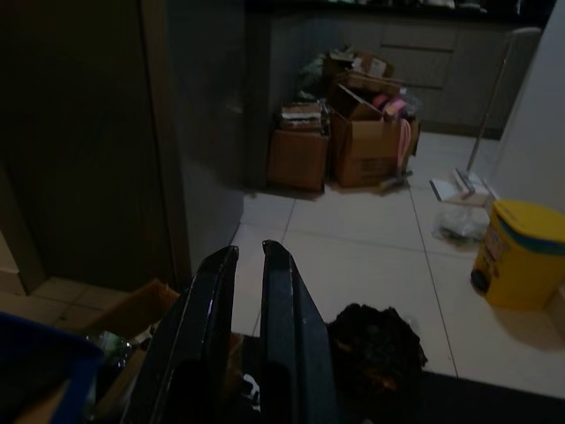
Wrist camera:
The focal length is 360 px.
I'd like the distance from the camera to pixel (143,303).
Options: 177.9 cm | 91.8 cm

91.8 cm

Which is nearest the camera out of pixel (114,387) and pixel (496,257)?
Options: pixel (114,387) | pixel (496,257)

pixel (114,387)

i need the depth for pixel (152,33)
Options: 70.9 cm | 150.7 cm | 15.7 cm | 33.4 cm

70.9 cm

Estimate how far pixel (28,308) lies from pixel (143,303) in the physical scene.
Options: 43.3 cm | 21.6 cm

43.3 cm

